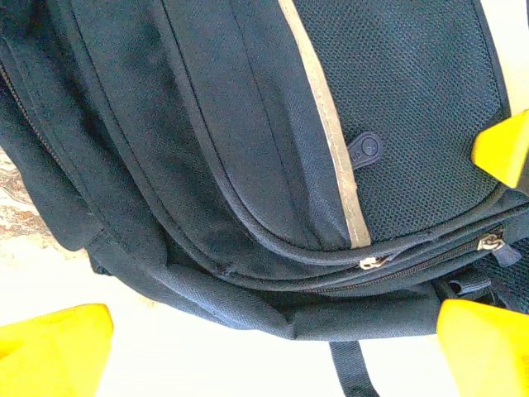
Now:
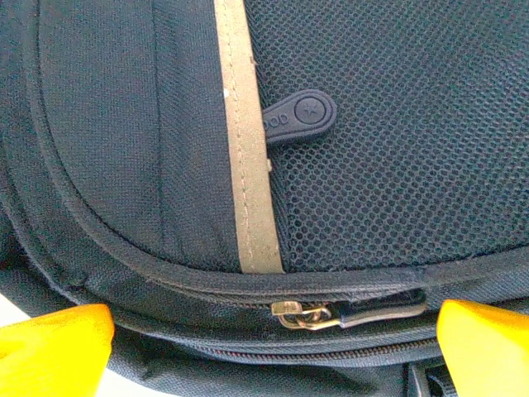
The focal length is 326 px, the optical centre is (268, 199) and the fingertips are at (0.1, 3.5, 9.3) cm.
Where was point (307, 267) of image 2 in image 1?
[379, 239]
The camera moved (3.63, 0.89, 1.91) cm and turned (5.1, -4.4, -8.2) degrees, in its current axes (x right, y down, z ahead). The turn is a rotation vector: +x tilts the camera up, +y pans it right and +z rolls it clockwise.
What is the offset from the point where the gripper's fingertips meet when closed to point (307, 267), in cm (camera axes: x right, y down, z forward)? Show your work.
Same point in image 1: (379, 239)
Lens distortion: small
Without the rotation = (379, 239) rotated by (-5.1, 4.4, 8.2) degrees = (401, 289)
Disparity in x = 401 − 307 = 94 px
Pixels from centre = 401 − 268 = 133 px
Depth = (focal length × move right − pixels from centre × move ahead) / disparity = (326 × 3.63 − 133 × 1.91) / 94 = (1183.38 − 254.03) / 94 = 929.35 / 94 = 9.9 cm
Right of the camera = (x − centre x) × depth / focal length = (307 − 268) × 9.9 / 326 = 1.2 cm
Down from the camera = (y − centre y) × depth / focal length = (267 − 199) × 9.9 / 326 = 2.1 cm
From the fingertips = (right, down, depth) − fingertips = (1.2, 2.1, 9.9) − (0.1, 3.5, 9.3) = (1.1, -1.4, 0.6) cm
Between the fingers? maybe
